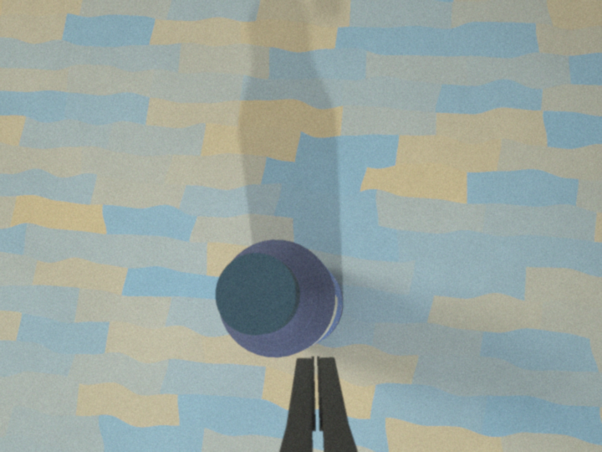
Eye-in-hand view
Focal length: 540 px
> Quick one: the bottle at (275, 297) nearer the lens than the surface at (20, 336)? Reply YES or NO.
YES
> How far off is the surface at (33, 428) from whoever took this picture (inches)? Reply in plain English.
Seen from the camera, the surface at (33, 428) lies at a depth of 13.6 inches.
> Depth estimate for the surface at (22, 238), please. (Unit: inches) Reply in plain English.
Relative to the camera, the surface at (22, 238) sits at a depth of 14.5 inches.
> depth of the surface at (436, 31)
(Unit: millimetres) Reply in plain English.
From where the picture was taken, the surface at (436, 31) is about 356 millimetres away.
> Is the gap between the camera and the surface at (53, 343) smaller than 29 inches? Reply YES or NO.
YES
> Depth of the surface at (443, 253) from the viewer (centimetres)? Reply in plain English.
Seen from the camera, the surface at (443, 253) lies at a depth of 33.2 centimetres.
